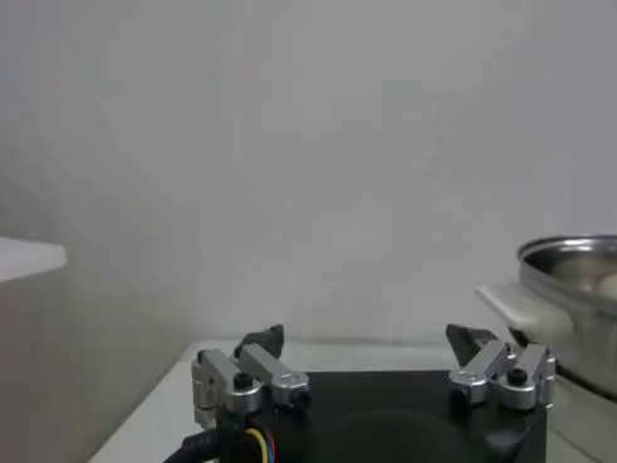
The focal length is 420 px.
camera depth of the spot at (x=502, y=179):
24 in
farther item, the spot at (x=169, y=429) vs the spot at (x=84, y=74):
the spot at (x=84, y=74)
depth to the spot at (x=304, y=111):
25 in
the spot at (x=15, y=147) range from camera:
28 in
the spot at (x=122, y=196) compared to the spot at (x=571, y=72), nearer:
the spot at (x=571, y=72)
